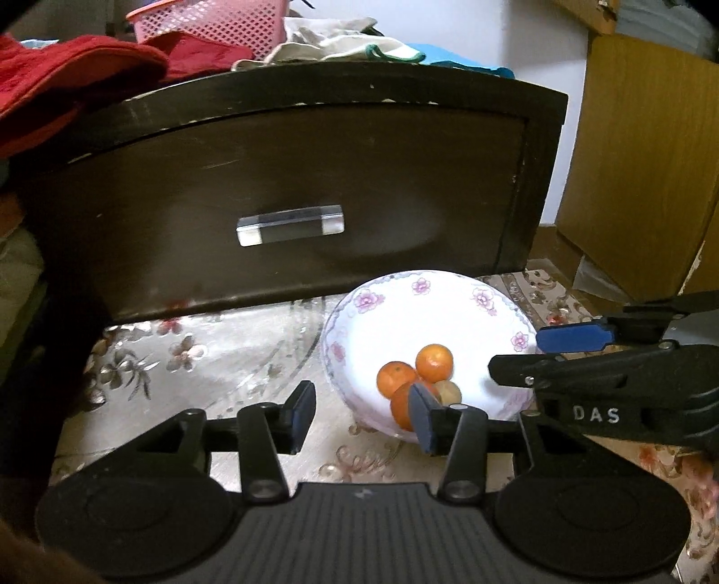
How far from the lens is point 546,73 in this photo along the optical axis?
53.8 cm

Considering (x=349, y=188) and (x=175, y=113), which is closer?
(x=175, y=113)

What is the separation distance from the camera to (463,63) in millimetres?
410

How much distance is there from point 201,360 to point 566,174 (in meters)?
0.929

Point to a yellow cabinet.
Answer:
(642, 179)

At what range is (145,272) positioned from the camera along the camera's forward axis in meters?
0.276

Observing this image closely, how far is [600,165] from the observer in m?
0.604

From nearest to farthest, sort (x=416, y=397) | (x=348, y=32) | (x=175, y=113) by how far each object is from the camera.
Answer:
(x=416, y=397) < (x=175, y=113) < (x=348, y=32)

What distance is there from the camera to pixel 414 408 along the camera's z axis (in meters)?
0.127

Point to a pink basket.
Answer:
(215, 24)

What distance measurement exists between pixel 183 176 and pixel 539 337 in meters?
0.293

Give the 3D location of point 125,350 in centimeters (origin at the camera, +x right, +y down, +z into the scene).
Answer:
(-24.3, 4.0, 28.0)

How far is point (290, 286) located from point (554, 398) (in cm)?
26.4

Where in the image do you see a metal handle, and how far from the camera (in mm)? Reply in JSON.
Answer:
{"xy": [290, 224], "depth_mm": 263}

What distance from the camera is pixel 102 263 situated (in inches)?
10.00

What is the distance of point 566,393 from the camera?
0.374 feet

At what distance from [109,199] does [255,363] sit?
0.201m

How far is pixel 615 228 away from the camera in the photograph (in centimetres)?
60.7

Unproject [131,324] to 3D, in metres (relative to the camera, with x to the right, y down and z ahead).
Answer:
(-0.249, 0.014, 0.300)

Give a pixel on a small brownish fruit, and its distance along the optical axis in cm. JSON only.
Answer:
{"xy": [449, 392], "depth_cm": 22.8}

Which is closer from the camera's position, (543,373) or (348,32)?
(543,373)
